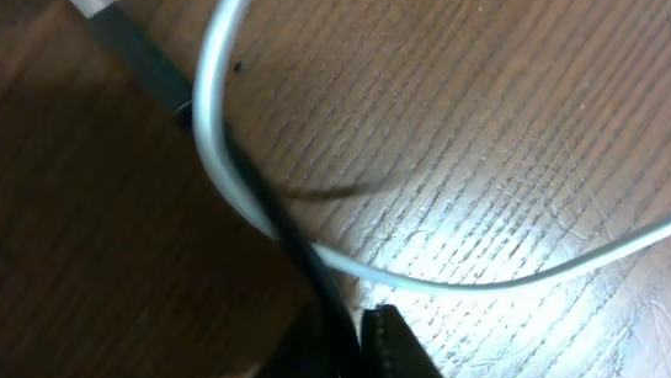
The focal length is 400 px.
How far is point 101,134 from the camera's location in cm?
9.5

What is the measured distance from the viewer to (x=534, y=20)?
0.106m

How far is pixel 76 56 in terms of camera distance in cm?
9.1

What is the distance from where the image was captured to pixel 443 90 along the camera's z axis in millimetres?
105

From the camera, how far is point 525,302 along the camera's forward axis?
11.8 cm

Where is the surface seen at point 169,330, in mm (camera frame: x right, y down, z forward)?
(-42, 36, 104)

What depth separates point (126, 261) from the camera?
100 mm

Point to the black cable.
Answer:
(158, 67)

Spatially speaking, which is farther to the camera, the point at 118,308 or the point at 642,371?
the point at 642,371

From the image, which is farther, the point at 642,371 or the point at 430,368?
the point at 642,371

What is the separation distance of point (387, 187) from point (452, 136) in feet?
0.076

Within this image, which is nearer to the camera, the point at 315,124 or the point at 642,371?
the point at 315,124

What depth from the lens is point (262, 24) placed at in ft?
0.315

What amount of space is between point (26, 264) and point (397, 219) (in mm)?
91

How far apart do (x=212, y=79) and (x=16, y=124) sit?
0.044 metres

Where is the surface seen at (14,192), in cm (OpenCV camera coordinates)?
(-7.3, 0.1, 9.4)

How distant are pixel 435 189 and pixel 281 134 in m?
0.044

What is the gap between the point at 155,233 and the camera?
10.0cm
